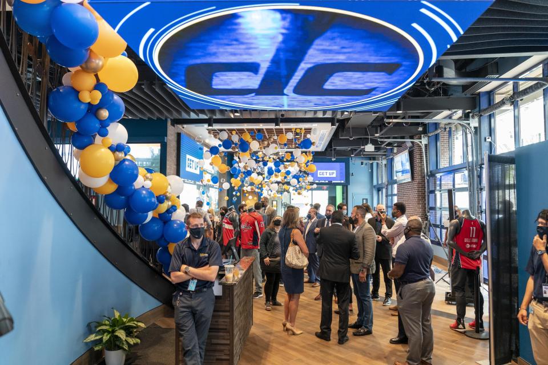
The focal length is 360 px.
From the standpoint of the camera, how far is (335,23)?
2.56 metres

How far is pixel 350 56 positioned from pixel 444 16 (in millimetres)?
909

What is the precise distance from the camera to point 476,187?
8102mm

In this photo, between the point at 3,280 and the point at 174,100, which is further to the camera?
the point at 174,100

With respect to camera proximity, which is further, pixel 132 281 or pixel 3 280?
pixel 132 281

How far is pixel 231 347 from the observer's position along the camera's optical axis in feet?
10.8

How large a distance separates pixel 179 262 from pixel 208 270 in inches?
10.2

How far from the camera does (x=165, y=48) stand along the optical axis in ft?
10.1

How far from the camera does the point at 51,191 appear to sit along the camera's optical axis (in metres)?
3.02

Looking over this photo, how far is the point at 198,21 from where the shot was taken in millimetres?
2549

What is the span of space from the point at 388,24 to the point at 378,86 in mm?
1498

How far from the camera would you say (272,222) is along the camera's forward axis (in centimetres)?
552

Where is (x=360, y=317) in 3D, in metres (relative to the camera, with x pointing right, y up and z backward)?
(1.15, -1.80, -4.72)

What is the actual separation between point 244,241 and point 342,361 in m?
2.77

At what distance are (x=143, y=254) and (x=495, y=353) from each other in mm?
4591

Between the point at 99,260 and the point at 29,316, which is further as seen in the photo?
the point at 99,260

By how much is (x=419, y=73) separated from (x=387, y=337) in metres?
3.15

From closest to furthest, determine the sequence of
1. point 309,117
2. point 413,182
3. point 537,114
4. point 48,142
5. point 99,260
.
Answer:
1. point 48,142
2. point 99,260
3. point 537,114
4. point 309,117
5. point 413,182

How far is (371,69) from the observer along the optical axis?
3.49 metres

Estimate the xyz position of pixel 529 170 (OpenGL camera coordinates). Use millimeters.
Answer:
(2530, 116, -3529)

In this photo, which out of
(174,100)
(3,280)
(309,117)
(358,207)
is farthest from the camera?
(309,117)

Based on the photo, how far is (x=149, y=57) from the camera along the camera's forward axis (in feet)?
11.1

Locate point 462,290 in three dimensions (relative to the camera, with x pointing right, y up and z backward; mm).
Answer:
(2414, -1381, -4574)
